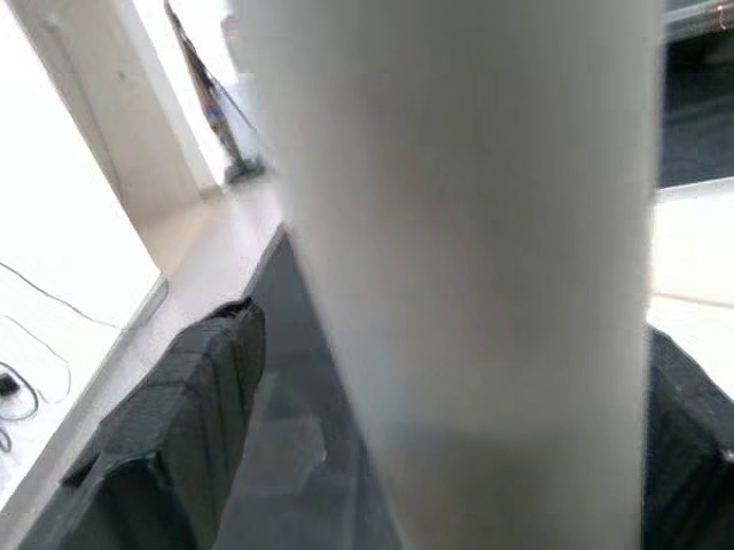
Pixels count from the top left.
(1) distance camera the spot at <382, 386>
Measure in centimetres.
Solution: 6.8
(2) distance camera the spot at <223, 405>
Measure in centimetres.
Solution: 8.0
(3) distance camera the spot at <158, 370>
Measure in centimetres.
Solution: 7.4
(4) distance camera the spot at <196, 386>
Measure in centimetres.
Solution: 7.1
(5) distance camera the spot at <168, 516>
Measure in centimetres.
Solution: 6.3
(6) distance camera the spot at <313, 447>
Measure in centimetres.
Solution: 29.5
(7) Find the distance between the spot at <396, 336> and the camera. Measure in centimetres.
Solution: 6.2
